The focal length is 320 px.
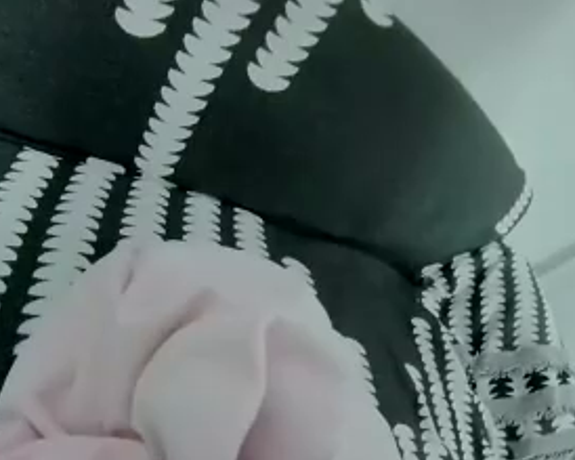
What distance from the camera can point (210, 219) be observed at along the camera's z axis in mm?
399

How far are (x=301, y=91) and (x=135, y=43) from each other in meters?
0.178

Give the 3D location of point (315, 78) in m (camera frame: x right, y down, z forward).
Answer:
(0.033, -0.170, 0.361)

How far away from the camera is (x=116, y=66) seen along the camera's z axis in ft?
0.955

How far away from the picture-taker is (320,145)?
1.353 feet

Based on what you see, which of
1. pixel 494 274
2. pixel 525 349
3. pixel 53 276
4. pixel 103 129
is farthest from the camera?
pixel 494 274

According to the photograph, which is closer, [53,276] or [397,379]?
[53,276]

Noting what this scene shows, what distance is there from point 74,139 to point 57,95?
55 mm

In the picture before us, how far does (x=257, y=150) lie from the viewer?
1.291 ft

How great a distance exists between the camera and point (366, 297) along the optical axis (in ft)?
1.565

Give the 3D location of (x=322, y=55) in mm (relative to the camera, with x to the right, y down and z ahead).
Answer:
(39, -192, 349)

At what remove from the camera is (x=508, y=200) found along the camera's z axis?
0.575m

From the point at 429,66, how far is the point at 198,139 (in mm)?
314

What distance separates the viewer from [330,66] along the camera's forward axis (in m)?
0.359

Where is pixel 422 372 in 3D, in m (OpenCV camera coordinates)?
(0.217, 0.211, 0.444)

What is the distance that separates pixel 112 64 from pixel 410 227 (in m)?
0.478

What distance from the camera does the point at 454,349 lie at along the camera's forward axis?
529mm

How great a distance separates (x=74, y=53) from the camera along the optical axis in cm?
26.9

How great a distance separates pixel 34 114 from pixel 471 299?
2.438ft

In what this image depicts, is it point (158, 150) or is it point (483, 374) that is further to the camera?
point (483, 374)

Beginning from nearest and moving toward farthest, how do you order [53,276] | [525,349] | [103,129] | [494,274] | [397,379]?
1. [53,276]
2. [103,129]
3. [397,379]
4. [525,349]
5. [494,274]

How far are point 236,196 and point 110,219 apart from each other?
0.169 m

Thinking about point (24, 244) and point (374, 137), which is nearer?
point (24, 244)
